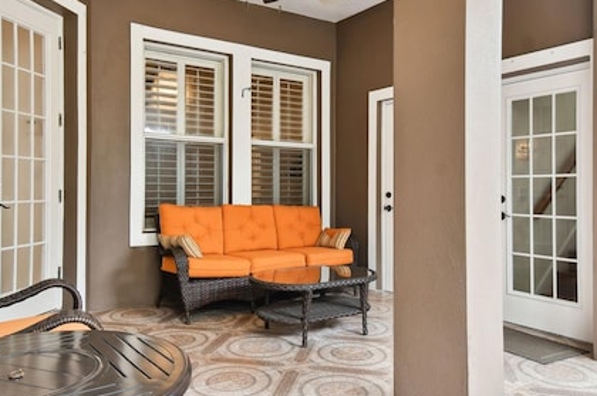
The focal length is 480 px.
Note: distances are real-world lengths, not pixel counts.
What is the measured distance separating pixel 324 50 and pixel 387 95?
111cm

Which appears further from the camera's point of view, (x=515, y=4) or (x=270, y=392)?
(x=515, y=4)

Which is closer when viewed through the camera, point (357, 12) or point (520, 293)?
point (520, 293)

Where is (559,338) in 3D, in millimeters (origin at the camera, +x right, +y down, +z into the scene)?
(1925, 1036, 3565)

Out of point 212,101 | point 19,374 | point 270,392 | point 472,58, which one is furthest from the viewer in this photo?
point 212,101

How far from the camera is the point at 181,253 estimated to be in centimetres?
401

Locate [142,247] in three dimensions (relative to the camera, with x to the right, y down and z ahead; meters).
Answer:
(-1.47, 0.47, 4.52)

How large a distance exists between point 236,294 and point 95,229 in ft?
4.53

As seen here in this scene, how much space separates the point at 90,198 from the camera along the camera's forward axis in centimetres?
420

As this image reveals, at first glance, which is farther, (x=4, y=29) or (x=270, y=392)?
(x=4, y=29)

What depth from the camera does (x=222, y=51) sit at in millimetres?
4893

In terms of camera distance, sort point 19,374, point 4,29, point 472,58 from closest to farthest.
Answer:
point 19,374 → point 472,58 → point 4,29

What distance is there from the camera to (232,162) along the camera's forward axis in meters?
5.00

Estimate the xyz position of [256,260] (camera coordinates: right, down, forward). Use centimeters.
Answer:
(-37, 55, 421)

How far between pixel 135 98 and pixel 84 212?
1.15 meters

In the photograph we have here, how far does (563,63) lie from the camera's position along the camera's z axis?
11.4 feet

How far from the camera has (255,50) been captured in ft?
16.8

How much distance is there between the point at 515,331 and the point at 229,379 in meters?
2.29

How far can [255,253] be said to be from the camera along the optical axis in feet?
15.0

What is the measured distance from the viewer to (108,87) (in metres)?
4.28

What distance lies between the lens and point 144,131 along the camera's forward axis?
14.9ft

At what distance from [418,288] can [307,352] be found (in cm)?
140

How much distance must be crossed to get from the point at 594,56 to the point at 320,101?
3078 mm
